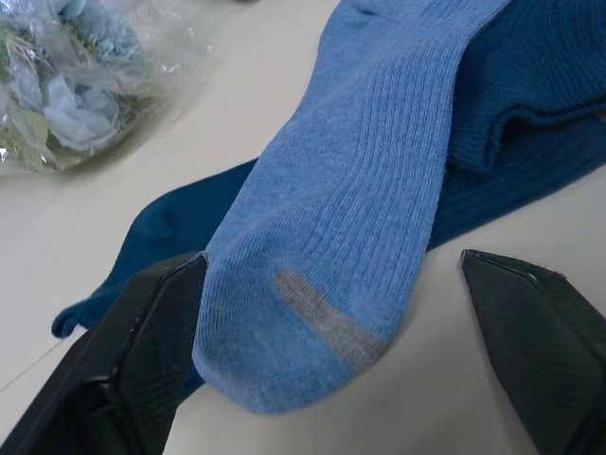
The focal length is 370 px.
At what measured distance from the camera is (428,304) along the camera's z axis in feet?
0.328

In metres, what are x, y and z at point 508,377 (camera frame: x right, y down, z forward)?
(0.044, 0.032, 0.079)

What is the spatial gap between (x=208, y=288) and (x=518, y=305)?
7.8 centimetres

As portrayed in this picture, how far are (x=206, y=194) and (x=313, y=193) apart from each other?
69mm

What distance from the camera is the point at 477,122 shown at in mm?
107

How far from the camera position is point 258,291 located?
0.356 ft

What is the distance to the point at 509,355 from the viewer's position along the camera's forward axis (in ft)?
0.256

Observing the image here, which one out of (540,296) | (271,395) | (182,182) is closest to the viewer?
(540,296)

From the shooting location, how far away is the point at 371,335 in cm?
9.7

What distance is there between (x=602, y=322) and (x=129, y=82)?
0.246m

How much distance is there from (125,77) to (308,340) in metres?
0.200

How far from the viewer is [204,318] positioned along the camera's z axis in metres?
0.105

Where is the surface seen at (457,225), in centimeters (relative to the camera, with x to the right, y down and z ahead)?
(4.5, 0.0, 10.7)

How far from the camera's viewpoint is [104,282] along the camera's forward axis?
16.3cm

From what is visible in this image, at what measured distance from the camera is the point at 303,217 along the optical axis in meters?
0.113

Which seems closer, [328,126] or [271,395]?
[271,395]

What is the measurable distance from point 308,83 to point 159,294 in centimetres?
15.4

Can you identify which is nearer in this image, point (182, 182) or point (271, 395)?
point (271, 395)

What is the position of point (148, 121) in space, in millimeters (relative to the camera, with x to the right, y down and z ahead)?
(-106, -73, 265)

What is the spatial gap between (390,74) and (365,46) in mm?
69

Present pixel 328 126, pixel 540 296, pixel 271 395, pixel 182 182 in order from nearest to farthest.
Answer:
pixel 540 296, pixel 271 395, pixel 328 126, pixel 182 182

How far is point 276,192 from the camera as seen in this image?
0.138 m

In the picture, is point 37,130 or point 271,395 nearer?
point 271,395
